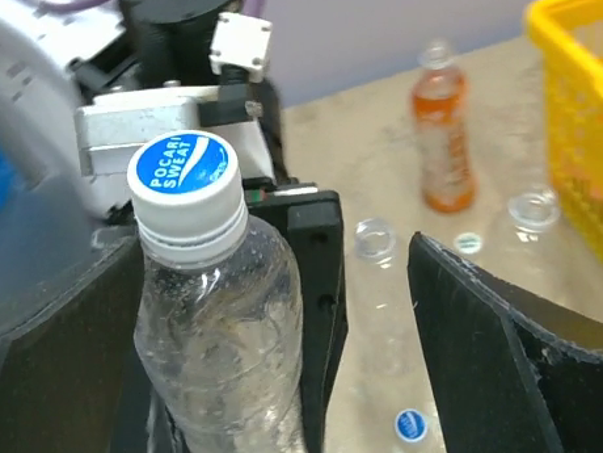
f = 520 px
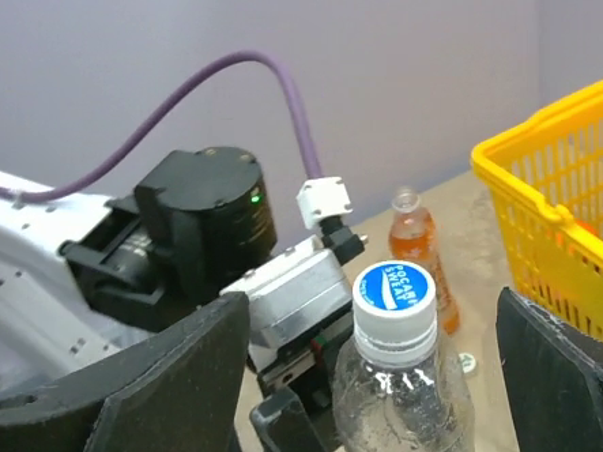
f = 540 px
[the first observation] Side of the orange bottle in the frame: right.
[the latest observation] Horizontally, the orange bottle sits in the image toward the right.
